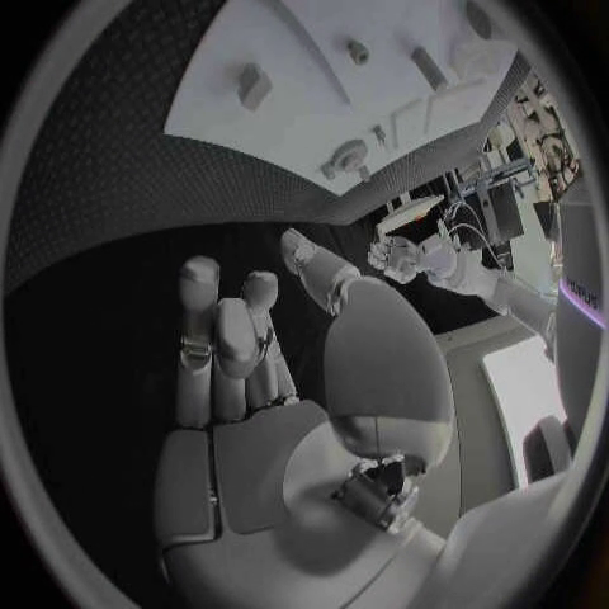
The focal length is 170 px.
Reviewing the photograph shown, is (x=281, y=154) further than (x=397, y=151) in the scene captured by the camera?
No

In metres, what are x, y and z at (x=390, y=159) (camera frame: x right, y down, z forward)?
(0.193, -0.249, 0.287)

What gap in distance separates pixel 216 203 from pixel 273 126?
0.125 meters

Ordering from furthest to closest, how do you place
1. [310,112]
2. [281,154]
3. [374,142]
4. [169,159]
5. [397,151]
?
1. [397,151]
2. [374,142]
3. [281,154]
4. [310,112]
5. [169,159]

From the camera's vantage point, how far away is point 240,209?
26.5 cm

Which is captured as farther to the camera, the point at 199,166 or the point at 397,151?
the point at 397,151

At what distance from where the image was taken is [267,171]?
209mm

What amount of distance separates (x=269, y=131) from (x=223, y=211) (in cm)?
13.8

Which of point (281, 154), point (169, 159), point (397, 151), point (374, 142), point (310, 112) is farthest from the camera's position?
point (397, 151)

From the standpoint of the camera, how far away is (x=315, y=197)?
36.2 cm

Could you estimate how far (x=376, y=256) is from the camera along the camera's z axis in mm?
464

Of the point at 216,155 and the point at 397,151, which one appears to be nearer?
the point at 216,155

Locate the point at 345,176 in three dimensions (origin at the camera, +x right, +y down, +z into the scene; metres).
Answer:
(0.094, -0.210, 0.308)

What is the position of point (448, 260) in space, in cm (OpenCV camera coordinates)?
(39.6, -9.3, 35.0)

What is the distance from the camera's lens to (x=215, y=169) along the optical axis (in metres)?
0.156

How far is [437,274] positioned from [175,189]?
581mm

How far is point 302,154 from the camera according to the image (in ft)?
0.643

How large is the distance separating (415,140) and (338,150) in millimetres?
175

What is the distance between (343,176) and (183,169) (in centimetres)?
28.9

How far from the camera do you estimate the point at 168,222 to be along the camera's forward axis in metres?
0.182

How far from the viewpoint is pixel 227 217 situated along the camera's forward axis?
0.262 metres

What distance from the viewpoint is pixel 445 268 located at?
1.177 feet

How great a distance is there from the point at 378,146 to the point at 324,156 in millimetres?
111
